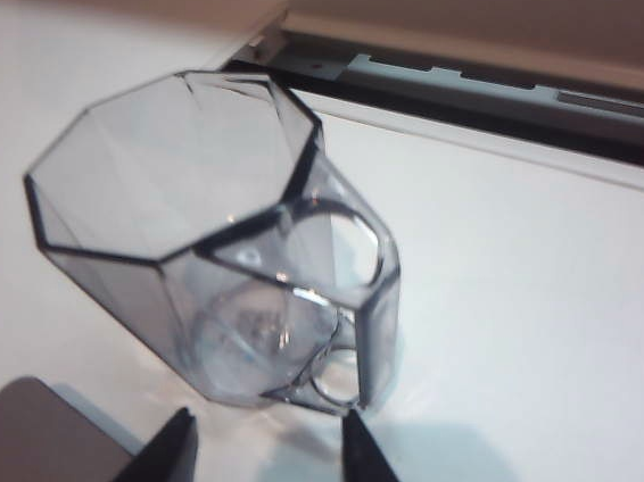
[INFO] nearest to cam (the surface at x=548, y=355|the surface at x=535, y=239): the surface at x=548, y=355
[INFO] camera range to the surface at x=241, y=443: 189 millimetres
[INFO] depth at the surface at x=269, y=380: 188 millimetres
